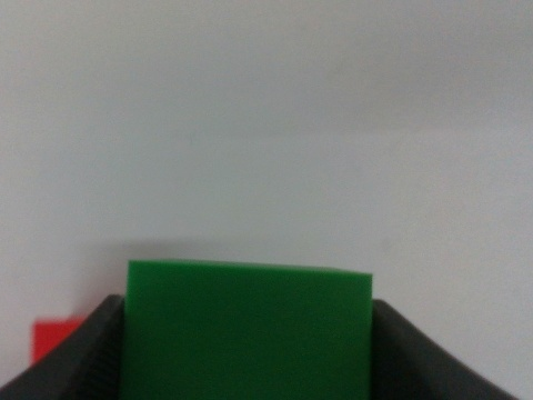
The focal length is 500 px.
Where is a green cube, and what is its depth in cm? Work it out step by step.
Location: (247, 331)
Edge pixels: (124, 330), (370, 330)
Apparent size = 370 - 124 = 246 px
Physical size ≈ 5.1 cm
Depth = focal length · physical size / apparent size = 500 · 5.1 / 246 = 10.4 cm
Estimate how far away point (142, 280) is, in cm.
10.7
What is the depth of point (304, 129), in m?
0.317
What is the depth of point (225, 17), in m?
0.343
